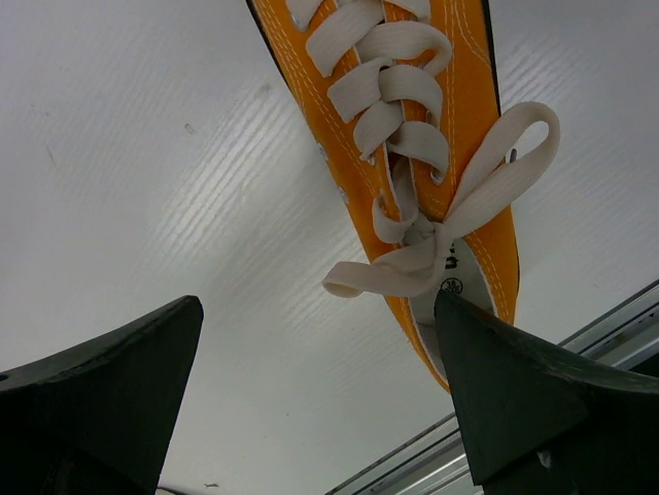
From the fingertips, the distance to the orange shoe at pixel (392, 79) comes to 8.0cm.
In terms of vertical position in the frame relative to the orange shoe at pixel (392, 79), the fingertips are further down.
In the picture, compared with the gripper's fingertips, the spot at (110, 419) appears lower.
